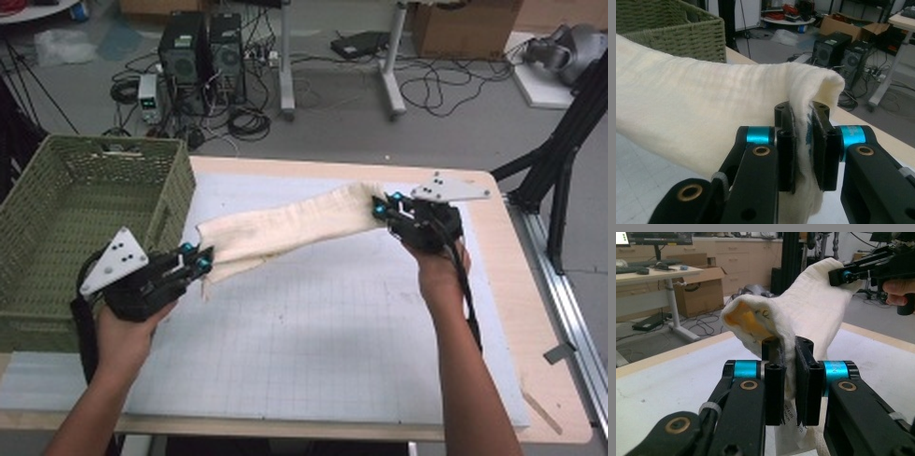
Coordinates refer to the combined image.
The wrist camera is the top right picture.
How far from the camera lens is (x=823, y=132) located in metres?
0.08

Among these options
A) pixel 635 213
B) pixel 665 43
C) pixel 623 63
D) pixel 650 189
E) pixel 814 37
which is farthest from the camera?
pixel 814 37

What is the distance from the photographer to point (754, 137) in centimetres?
8.4

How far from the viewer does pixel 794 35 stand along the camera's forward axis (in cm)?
264.0

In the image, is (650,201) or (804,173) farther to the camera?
(650,201)

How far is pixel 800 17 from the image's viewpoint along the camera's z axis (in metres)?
2.79

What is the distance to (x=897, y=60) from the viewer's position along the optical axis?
1.51 meters

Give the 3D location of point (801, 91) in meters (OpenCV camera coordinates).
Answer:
(0.017, -0.010, 0.096)

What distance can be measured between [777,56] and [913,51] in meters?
1.24

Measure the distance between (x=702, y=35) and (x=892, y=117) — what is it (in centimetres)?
152.2

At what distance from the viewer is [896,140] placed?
361 millimetres

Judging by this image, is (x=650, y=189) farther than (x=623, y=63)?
Yes

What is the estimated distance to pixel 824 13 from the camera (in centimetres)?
298.5

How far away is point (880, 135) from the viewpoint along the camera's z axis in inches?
14.37

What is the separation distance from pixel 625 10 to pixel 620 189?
0.47 metres

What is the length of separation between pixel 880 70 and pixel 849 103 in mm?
716

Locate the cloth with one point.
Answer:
(698, 102)

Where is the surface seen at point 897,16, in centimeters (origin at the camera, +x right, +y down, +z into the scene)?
(81.6, -59.1, 118.8)
